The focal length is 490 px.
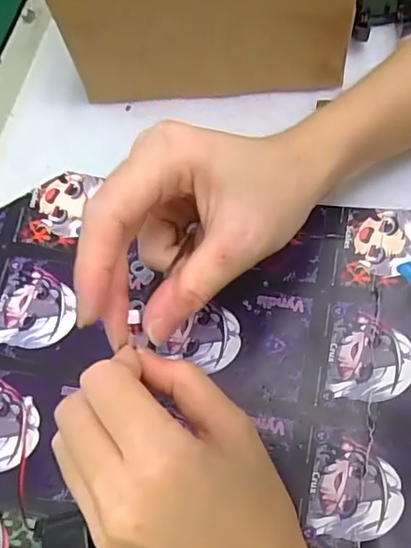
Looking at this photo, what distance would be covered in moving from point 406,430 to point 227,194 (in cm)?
13.9

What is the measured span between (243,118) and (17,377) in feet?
0.71

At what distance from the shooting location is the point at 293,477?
0.23 metres

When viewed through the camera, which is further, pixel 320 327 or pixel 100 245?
pixel 320 327

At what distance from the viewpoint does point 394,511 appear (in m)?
0.21

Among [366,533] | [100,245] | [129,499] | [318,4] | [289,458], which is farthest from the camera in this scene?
[318,4]

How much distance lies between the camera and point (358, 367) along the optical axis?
24.1 cm

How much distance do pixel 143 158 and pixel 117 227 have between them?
0.03 m

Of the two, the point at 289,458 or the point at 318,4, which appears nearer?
the point at 289,458

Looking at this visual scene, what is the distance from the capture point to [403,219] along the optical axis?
0.27m

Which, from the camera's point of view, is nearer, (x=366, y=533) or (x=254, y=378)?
(x=366, y=533)

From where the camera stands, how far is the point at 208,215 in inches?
7.96

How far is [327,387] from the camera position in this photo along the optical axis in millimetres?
241

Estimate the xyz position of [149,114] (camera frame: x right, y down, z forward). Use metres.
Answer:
(-0.034, -0.101, 0.352)

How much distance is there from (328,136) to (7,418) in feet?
0.68

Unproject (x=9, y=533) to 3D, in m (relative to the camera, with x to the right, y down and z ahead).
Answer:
(-0.093, 0.124, 0.230)

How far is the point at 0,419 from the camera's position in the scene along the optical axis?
259mm

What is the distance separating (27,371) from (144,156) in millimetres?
142

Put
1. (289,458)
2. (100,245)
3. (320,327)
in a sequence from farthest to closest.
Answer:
(320,327)
(289,458)
(100,245)

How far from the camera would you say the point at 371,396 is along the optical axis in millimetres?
233

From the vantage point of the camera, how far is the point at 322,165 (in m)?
0.22

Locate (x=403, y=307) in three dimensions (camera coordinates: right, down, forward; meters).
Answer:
(0.103, 0.018, 0.247)

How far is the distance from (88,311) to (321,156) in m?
0.12
